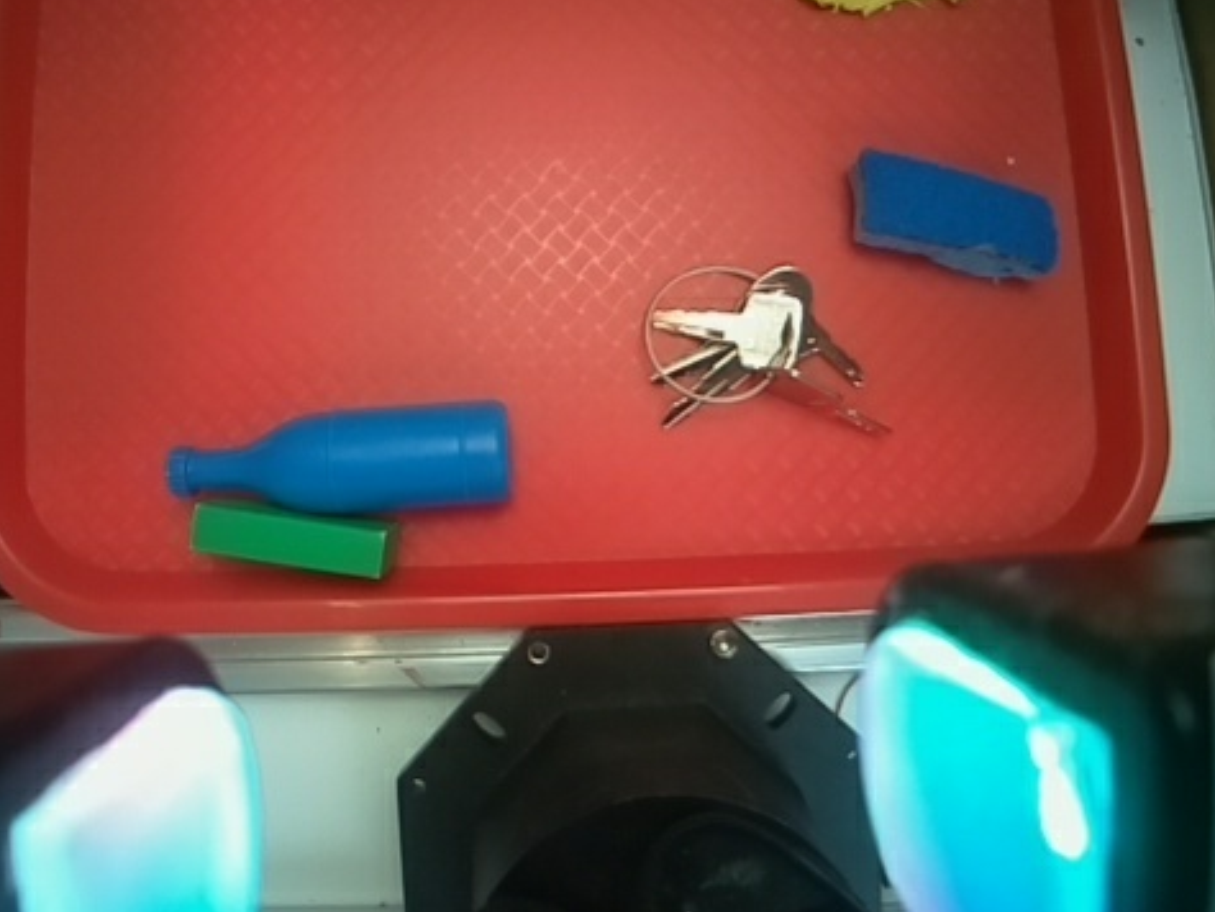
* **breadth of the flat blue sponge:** 1.3 inches
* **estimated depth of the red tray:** 11.1 inches
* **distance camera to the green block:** 10.1 inches
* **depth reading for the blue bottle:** 10.0 inches
